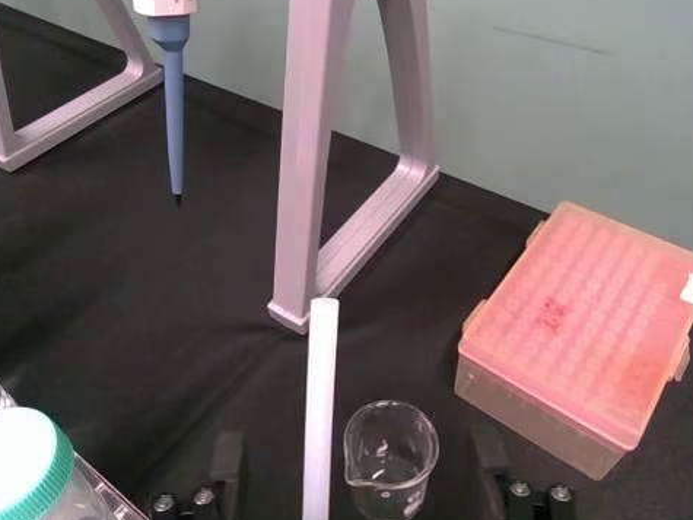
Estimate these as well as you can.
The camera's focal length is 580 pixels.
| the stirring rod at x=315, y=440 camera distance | 0.147 m. |
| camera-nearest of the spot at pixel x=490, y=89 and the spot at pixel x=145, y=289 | The spot at pixel x=145, y=289. |
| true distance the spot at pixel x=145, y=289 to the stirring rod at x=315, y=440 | 0.244 m. |
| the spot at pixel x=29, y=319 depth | 0.344 m. |
